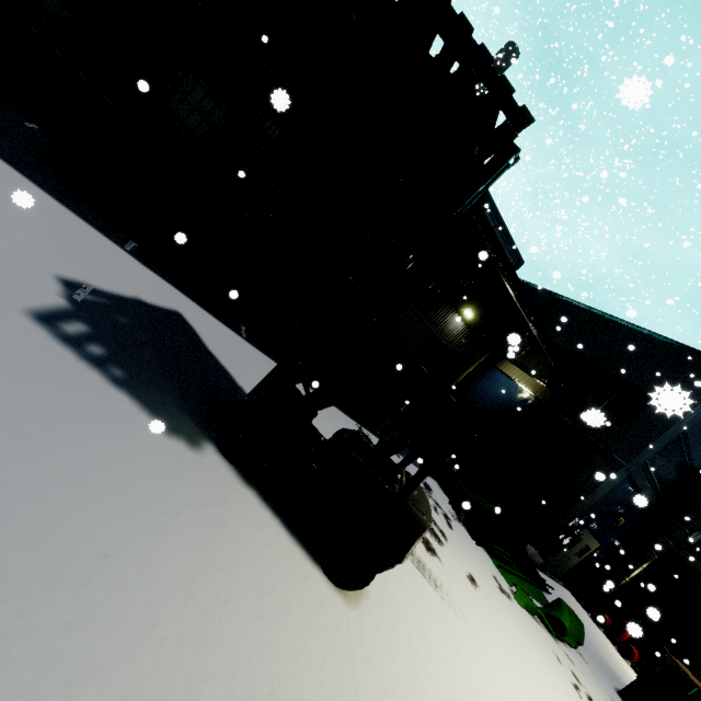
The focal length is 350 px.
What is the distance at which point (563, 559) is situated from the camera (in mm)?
15719

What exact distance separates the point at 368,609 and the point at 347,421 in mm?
5088

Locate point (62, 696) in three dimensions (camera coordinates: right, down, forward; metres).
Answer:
(-1.30, 1.57, 1.59)

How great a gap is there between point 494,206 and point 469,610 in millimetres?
17731

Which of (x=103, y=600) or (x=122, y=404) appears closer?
(x=103, y=600)

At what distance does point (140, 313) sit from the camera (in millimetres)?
4719

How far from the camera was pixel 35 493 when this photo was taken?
6.98 ft

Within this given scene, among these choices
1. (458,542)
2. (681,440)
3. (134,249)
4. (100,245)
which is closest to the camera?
(100,245)

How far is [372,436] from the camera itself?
9.59 meters

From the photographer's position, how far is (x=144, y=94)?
9656 mm

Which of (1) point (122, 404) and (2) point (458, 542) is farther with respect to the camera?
(2) point (458, 542)

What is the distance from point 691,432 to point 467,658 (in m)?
14.8

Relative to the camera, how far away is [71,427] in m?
2.64

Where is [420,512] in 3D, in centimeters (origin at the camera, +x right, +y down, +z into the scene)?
(72, 166, 361)

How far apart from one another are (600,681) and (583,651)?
102 cm

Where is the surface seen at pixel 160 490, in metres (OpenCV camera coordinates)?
(-1.54, 1.13, 2.84)

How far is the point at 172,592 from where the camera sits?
2.32 m

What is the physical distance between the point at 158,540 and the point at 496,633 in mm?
6369

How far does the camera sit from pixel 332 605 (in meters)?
3.41

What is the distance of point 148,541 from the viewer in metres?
2.45

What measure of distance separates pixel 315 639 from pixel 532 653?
20.8 feet

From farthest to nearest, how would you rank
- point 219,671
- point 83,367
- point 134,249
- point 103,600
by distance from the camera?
point 134,249 > point 83,367 > point 219,671 > point 103,600
